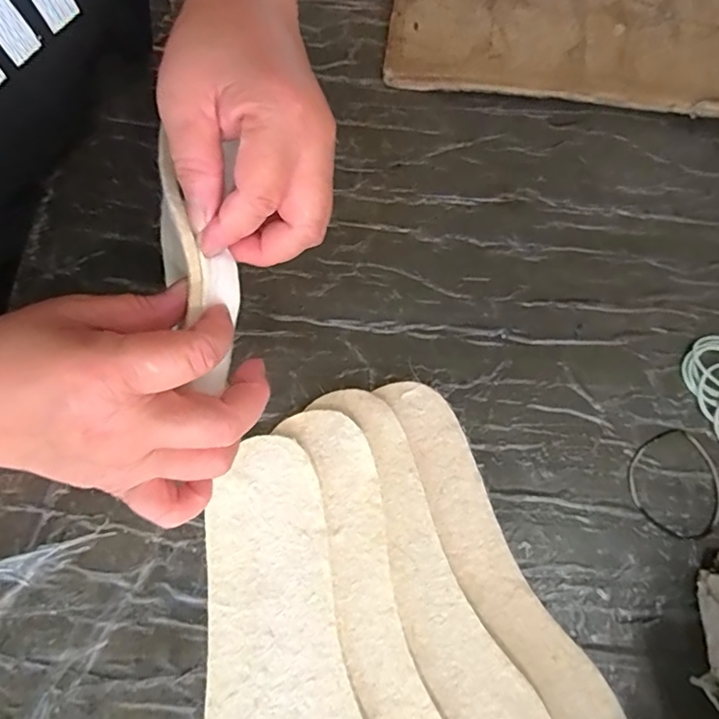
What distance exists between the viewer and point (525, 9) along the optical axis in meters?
0.427

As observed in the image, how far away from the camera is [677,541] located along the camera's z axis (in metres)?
0.312

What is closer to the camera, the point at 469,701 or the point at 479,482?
the point at 469,701

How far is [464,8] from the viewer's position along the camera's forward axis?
43.4 cm

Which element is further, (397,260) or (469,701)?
(397,260)

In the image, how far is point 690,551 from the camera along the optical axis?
31.0 cm

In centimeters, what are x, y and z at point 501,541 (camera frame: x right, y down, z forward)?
(7.9, 10.0, 30.1)

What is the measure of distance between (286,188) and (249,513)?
0.172 meters

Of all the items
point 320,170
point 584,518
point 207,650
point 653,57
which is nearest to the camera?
point 320,170

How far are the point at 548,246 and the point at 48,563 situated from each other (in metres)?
0.362

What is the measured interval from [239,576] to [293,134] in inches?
8.67

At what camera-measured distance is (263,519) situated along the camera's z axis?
0.974 feet

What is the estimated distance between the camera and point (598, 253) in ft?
1.239

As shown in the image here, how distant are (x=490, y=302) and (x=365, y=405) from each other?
114 millimetres

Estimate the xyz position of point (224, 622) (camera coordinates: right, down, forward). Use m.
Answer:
(-0.069, 0.135, 0.283)

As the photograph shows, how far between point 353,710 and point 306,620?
46 mm

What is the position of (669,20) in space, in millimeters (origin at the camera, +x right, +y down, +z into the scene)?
(241, -264, 423)

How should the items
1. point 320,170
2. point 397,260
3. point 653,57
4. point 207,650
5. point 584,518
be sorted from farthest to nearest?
point 653,57, point 397,260, point 584,518, point 207,650, point 320,170

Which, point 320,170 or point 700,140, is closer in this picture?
point 320,170

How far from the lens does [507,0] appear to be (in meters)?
0.431

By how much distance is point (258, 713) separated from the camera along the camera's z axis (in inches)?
10.46

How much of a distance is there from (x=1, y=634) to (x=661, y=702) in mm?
341

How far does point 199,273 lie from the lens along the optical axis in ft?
0.855
